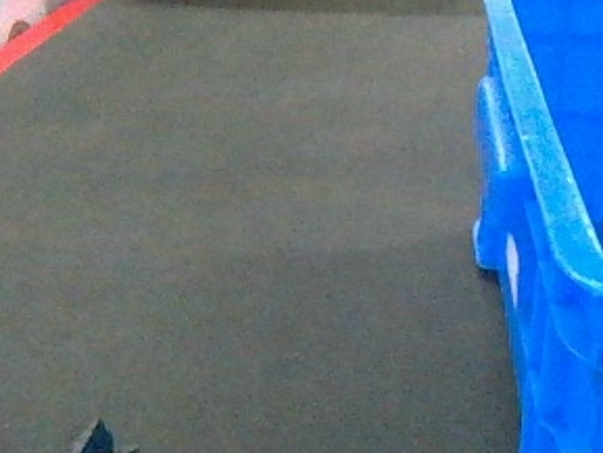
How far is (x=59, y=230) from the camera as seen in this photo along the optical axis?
0.608 metres

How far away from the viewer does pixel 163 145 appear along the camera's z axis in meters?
0.731

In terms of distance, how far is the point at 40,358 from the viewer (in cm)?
48.1

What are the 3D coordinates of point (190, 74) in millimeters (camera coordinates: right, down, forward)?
(-109, -152, 879)

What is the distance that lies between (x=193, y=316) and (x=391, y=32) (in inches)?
22.34

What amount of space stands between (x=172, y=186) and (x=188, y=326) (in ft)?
0.613

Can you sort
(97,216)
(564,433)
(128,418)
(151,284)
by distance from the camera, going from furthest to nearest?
(97,216), (151,284), (128,418), (564,433)

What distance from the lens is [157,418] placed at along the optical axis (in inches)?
16.98

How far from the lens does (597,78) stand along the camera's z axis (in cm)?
50.2

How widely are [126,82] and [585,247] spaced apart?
689mm

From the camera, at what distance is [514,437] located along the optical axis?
1.314ft

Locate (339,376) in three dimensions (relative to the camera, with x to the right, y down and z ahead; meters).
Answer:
(0.020, 0.080, 0.450)

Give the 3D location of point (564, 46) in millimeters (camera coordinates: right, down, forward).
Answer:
(156, -107, 495)

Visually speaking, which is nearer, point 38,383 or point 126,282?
point 38,383

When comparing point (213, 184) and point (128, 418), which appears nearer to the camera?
point (128, 418)

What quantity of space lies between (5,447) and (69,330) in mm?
92

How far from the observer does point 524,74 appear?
365 mm

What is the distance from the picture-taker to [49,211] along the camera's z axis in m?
0.632

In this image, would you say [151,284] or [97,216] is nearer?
[151,284]

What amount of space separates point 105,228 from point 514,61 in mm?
332

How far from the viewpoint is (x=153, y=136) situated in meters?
0.750

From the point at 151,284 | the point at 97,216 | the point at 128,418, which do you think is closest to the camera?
the point at 128,418

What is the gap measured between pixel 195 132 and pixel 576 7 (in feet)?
1.210
